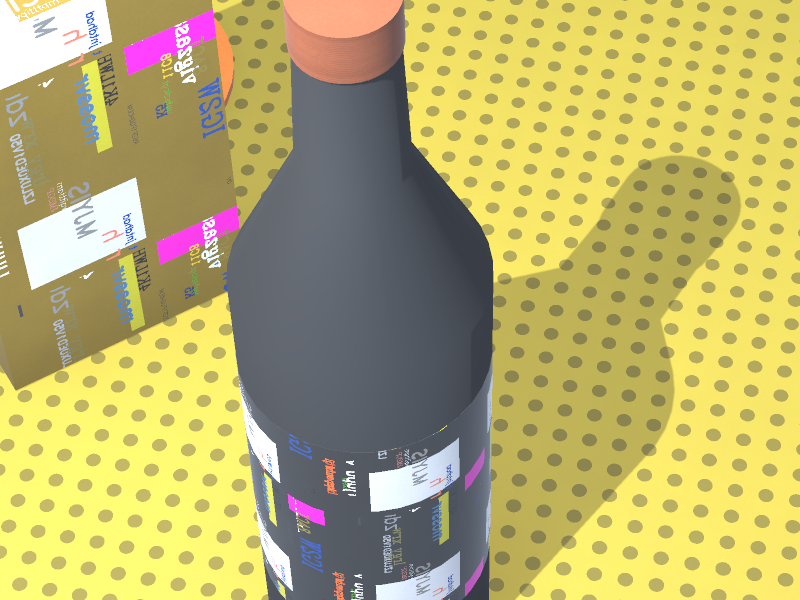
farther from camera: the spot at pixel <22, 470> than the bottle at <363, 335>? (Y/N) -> Y
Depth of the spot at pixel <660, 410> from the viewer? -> 89.3cm
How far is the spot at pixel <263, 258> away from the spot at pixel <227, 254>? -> 23.6cm
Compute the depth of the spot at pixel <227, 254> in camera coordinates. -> 91.0cm
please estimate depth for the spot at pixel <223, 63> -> 99.0cm
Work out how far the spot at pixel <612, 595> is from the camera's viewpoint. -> 84.8cm
